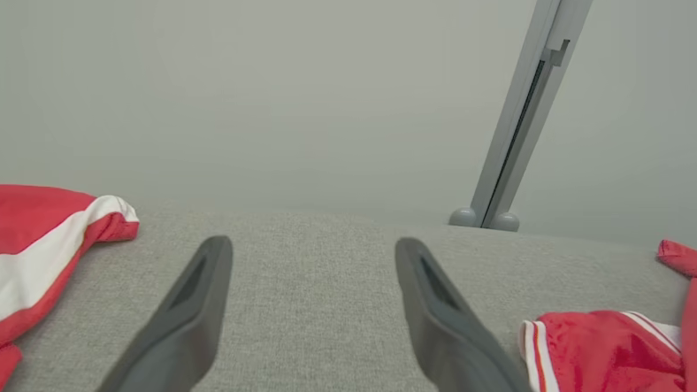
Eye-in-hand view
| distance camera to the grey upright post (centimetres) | 66 |
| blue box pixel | Can't see any blue box |
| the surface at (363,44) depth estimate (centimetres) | 59 |
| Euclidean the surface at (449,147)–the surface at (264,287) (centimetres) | 46 |
